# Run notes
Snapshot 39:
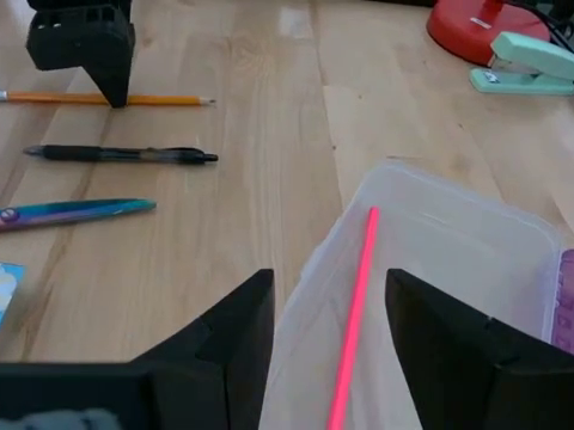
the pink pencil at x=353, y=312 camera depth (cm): 23.9
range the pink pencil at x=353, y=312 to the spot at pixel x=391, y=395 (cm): 5.1
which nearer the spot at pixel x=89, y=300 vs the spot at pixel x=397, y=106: spot at pixel x=89, y=300
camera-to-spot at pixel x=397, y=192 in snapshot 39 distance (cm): 28.9
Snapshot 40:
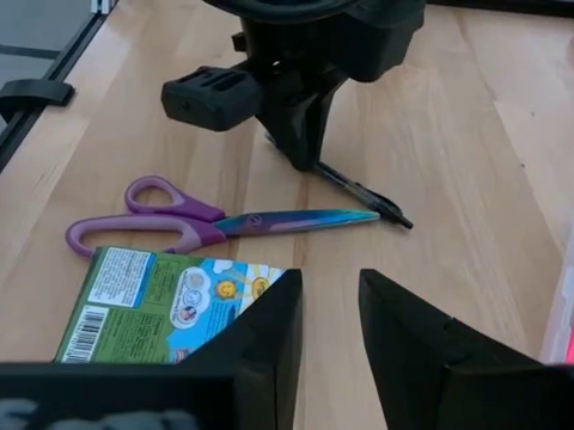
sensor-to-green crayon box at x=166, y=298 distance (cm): 20.8
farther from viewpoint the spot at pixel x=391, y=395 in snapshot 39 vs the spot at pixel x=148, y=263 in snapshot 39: spot at pixel x=148, y=263 in snapshot 39
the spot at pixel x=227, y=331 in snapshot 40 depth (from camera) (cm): 6.9
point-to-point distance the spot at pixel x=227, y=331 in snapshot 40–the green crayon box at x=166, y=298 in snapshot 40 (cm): 15.1
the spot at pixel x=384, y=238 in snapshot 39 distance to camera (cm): 27.9
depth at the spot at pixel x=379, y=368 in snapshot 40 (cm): 8.8
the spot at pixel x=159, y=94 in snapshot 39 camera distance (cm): 35.3
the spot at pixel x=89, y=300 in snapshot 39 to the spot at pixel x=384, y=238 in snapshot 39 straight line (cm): 19.7
